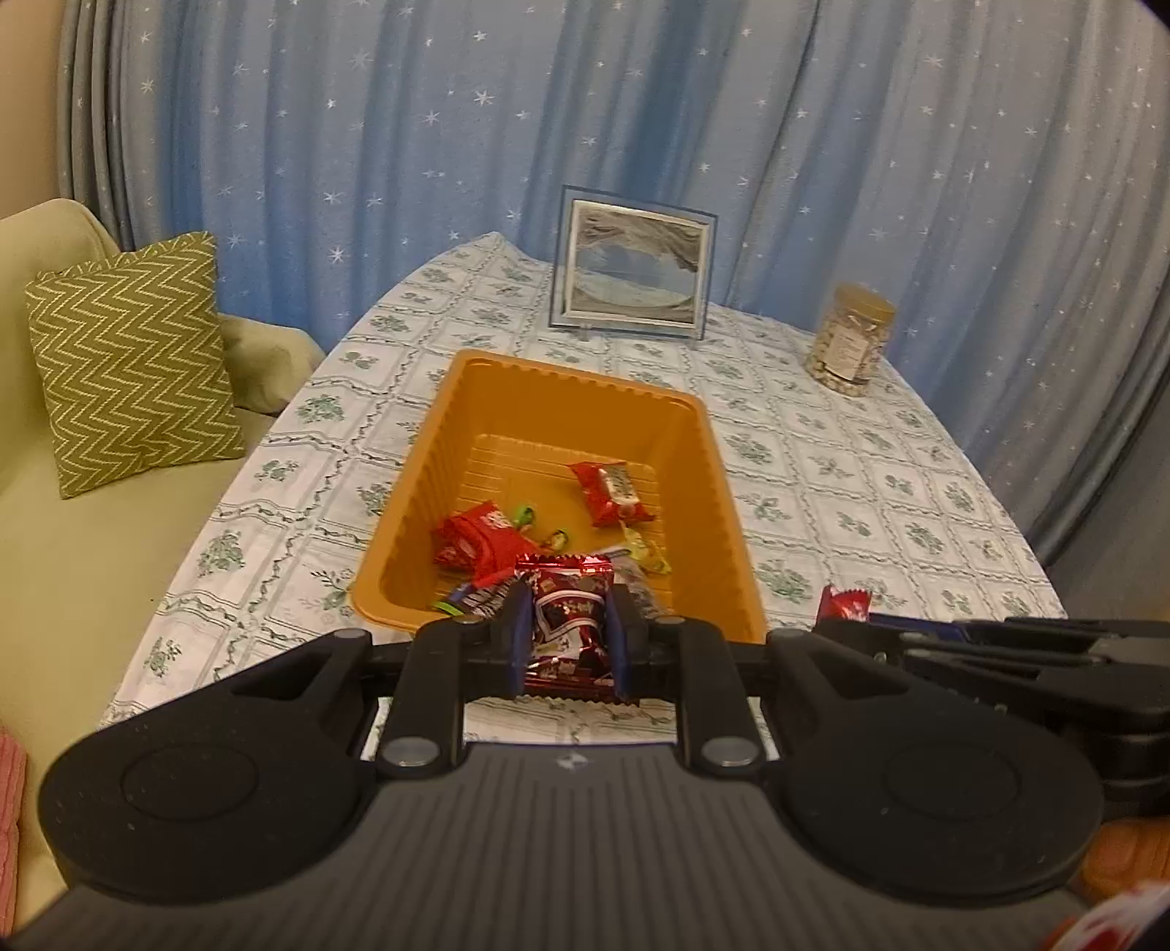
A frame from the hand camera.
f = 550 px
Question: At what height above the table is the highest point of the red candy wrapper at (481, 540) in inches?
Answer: 1.9 in

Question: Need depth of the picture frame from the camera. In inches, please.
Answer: 25.5 in

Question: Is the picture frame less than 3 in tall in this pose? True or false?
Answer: false

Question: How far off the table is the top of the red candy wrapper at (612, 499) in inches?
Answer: 1.3 in

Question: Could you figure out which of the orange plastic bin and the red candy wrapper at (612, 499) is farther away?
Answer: the orange plastic bin

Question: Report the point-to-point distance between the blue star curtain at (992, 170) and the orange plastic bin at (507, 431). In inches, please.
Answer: 42.9 in

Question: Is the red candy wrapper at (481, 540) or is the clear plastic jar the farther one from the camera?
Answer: the clear plastic jar

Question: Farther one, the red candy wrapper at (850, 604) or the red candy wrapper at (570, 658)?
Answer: the red candy wrapper at (850, 604)

